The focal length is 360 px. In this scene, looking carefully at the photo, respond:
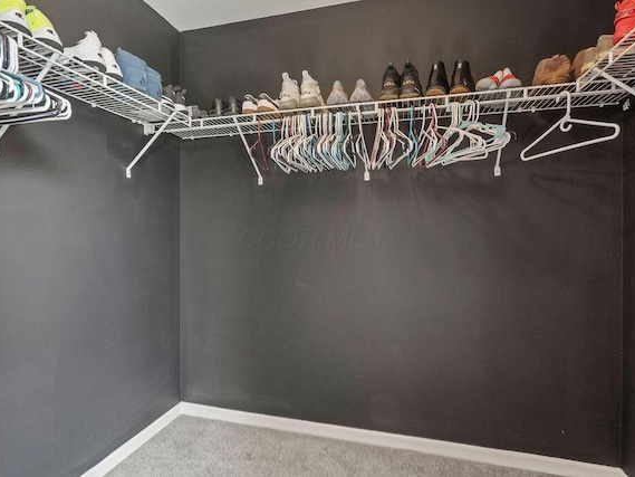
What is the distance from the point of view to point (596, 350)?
5.92 feet

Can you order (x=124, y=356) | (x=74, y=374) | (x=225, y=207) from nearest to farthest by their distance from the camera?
(x=74, y=374), (x=124, y=356), (x=225, y=207)

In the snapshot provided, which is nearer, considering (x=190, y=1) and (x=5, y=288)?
(x=5, y=288)

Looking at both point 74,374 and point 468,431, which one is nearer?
point 74,374

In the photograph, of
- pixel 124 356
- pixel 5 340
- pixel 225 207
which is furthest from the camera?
pixel 225 207

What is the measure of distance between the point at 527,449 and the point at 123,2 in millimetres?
3106

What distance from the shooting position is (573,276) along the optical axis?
183cm

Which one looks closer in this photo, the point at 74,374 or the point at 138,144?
the point at 74,374

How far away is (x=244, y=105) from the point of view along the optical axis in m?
1.83

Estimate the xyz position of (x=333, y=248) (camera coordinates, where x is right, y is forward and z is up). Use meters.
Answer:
(0.09, 2.11, -0.06)

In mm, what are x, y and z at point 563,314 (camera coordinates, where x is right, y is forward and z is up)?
(1221, 1841, -378)

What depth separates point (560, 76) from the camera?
5.13 ft

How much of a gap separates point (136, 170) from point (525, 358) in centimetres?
227

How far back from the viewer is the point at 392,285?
2026 mm

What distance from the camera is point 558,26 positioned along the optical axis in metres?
1.81

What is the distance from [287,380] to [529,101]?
192 centimetres

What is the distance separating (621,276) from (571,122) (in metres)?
0.78

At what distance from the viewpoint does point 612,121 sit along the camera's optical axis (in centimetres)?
176

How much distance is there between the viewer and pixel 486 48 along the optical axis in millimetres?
1886

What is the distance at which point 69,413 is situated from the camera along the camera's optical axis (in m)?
1.58

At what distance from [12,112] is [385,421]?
2.14 meters

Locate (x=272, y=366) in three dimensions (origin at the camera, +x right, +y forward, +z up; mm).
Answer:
(-272, 2204, -778)

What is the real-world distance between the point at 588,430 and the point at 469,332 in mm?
706
